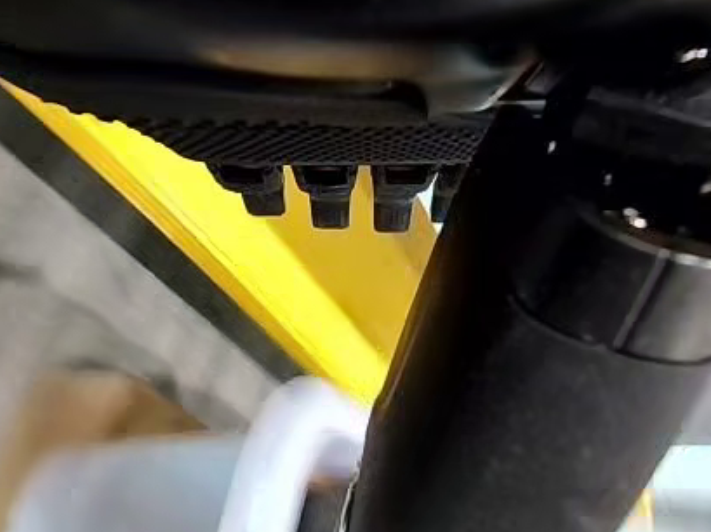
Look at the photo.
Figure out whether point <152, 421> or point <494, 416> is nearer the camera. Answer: point <494, 416>
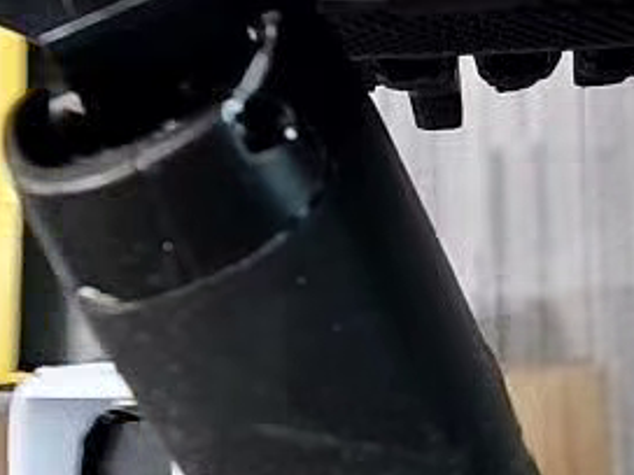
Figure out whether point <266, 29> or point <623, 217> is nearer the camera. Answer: point <266, 29>
